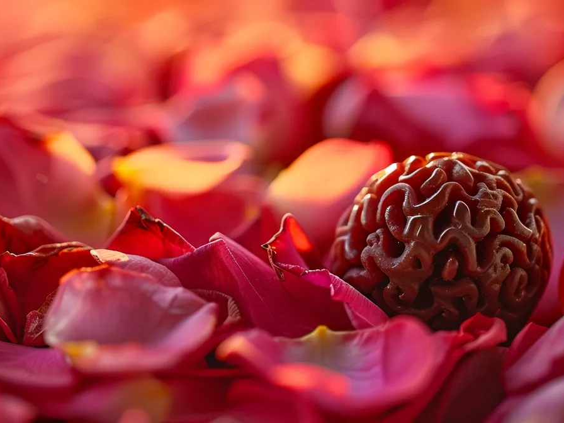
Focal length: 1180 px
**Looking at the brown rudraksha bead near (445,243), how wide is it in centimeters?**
2.5 centimetres

